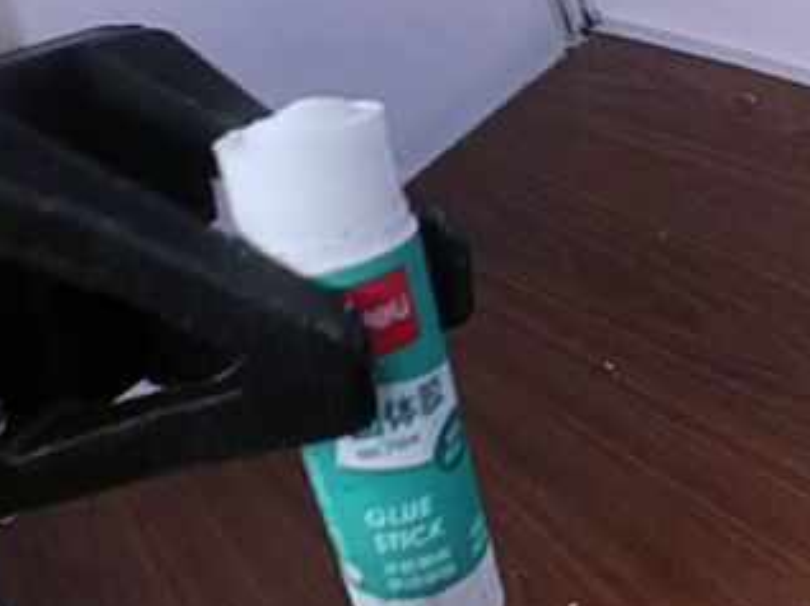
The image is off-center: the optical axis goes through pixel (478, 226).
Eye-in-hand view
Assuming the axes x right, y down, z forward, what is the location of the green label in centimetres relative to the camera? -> (-1.1, 3.4, 11.0)
